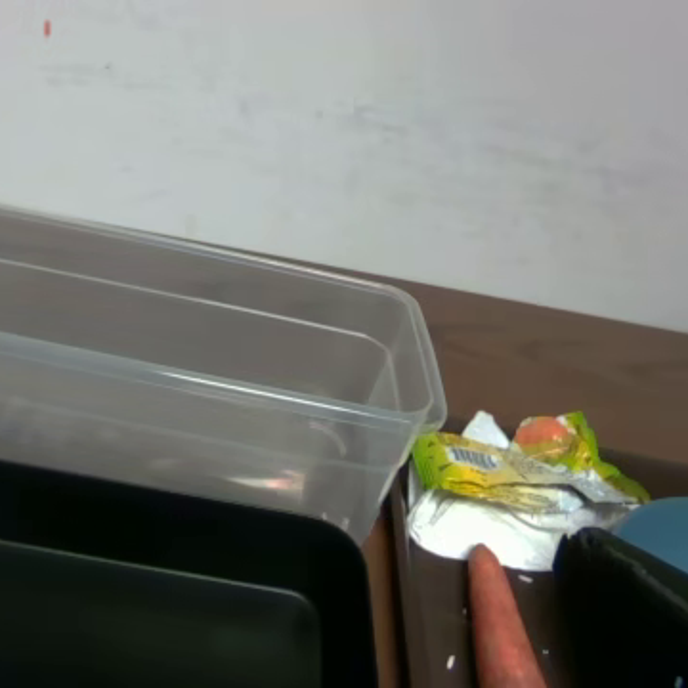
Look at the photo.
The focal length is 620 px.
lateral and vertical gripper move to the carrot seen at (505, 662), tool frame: Right by 9.8 cm / down by 15.4 cm.
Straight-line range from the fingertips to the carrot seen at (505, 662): 20.7 cm.
